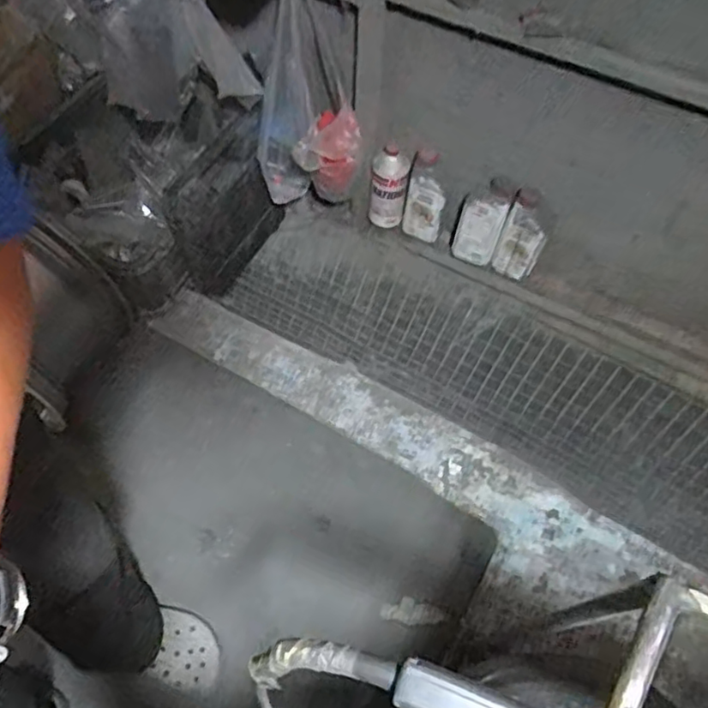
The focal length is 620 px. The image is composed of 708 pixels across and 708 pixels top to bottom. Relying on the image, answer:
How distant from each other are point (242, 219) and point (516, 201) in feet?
1.909

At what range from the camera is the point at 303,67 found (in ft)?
3.709

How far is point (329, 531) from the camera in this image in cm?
114.5

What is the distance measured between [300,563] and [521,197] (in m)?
0.834

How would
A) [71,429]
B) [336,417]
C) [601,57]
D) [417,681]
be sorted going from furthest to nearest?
[336,417] > [71,429] > [601,57] > [417,681]

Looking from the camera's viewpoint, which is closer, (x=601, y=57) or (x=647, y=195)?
(x=601, y=57)

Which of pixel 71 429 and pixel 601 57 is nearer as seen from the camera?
pixel 601 57

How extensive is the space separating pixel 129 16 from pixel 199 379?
0.673 m

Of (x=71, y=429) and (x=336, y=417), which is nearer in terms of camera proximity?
(x=71, y=429)

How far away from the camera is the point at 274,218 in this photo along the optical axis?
138.6 centimetres

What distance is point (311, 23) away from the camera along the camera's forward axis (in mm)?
1121

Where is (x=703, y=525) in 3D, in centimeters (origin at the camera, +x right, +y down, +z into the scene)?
(67.0, 32.8, 118.6)

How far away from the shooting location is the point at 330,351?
132.8 cm

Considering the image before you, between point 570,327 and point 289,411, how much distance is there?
640mm

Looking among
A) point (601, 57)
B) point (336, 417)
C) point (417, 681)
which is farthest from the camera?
point (336, 417)

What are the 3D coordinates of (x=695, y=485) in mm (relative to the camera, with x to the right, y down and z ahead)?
(672, 259, 1217)

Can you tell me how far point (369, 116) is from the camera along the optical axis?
1.463 m

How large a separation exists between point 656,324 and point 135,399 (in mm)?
1109

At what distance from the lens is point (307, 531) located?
1.144 meters

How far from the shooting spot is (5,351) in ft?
0.995

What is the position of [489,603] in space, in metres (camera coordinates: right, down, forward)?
(0.242, 0.445, 1.102)

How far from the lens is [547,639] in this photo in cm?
106.2

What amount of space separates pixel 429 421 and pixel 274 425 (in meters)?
0.313
